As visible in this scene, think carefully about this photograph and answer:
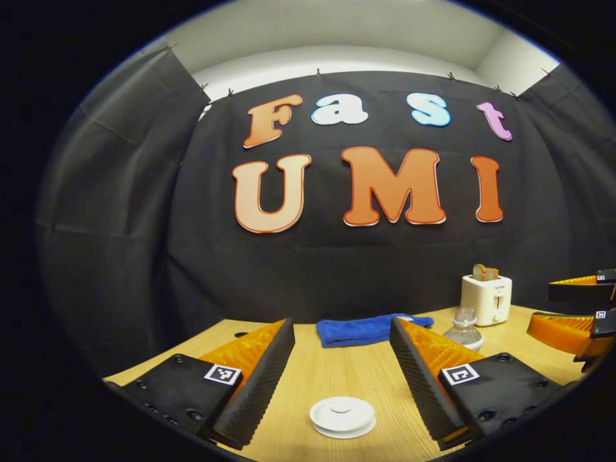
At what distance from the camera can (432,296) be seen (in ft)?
1.958

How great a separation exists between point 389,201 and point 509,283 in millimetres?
517

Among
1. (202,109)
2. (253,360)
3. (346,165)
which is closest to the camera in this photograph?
(253,360)

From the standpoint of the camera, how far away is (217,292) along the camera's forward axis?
771 millimetres

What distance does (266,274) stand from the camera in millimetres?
740

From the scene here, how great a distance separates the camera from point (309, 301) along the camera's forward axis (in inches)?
27.65

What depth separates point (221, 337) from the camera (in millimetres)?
553

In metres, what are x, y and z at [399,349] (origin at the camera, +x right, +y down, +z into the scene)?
(0.056, 0.088, 0.103)

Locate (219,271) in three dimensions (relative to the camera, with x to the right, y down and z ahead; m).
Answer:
(-0.367, 0.183, 0.769)

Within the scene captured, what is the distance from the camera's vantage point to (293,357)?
45.0 cm

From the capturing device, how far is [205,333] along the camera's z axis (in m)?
0.573

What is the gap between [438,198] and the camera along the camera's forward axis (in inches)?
23.59

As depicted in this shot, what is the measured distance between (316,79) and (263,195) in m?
0.740

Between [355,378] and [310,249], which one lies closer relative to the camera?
[355,378]

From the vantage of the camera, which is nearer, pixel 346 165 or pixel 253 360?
pixel 253 360

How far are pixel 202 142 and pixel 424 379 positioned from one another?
1.115 meters

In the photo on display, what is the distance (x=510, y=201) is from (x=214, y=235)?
1.232 m
